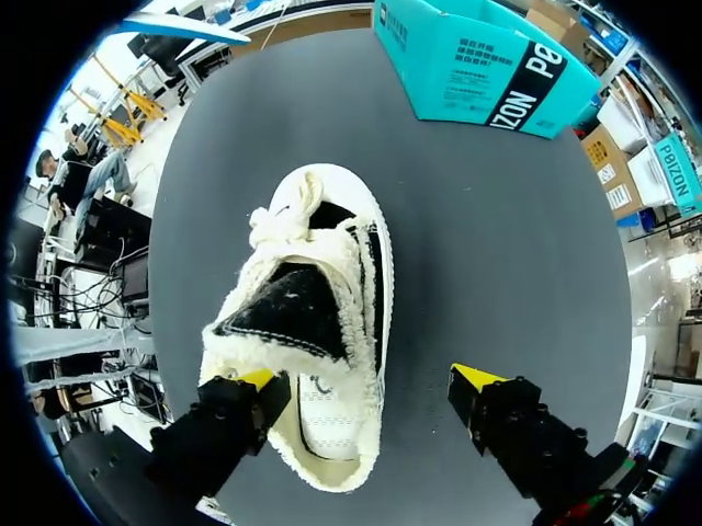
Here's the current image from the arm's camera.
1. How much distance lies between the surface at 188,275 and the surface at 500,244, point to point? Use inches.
approx. 12.8 inches
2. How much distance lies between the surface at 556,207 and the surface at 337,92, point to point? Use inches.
approx. 12.3 inches
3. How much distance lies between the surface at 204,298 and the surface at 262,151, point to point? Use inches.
approx. 6.7 inches
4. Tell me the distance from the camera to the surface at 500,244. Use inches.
approx. 7.7 inches
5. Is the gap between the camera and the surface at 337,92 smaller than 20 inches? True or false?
true
